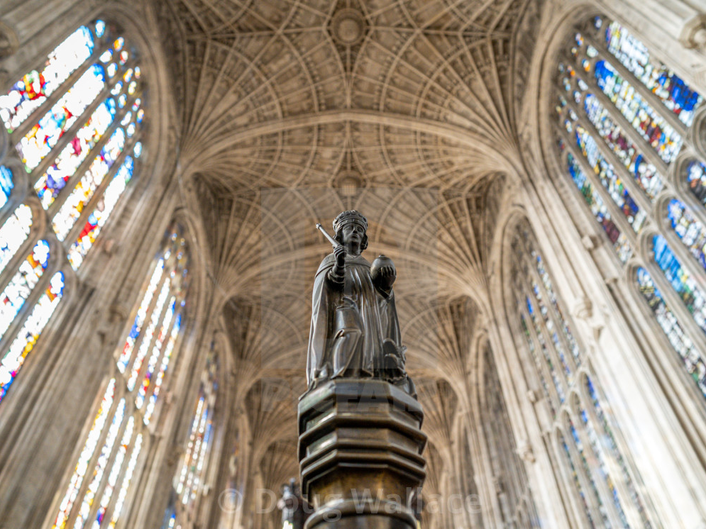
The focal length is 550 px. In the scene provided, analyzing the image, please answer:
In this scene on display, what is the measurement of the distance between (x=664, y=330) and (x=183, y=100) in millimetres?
12128

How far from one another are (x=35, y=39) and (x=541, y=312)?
11.5 meters

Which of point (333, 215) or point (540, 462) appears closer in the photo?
point (540, 462)

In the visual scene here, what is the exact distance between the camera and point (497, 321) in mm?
16017

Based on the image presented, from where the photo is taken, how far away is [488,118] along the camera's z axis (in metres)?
14.6

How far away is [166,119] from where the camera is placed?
13.4 m

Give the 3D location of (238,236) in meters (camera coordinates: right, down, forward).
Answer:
(-3.69, -0.90, 17.76)

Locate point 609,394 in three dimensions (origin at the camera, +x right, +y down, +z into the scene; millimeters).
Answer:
(4307, 2189, 9353)

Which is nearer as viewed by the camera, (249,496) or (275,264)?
(275,264)

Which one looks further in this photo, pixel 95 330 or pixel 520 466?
pixel 520 466

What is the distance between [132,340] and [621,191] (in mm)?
10134

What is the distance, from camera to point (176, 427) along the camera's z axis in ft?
44.5

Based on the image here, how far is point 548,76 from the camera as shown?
12.6 metres

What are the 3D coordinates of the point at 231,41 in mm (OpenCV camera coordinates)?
(-3181, -5850, 14521)

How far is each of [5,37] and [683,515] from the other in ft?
35.5

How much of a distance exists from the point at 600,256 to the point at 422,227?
8052 millimetres

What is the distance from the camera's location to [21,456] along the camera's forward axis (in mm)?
7330

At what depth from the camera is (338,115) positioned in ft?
52.0

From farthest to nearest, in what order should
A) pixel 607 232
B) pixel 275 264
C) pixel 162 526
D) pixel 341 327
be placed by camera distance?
pixel 275 264 > pixel 162 526 > pixel 607 232 > pixel 341 327

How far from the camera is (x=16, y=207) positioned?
792 centimetres

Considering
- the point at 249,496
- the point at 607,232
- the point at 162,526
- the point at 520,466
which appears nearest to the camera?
the point at 607,232

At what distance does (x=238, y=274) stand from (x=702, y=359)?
13099 mm

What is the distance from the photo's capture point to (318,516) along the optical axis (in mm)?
2923
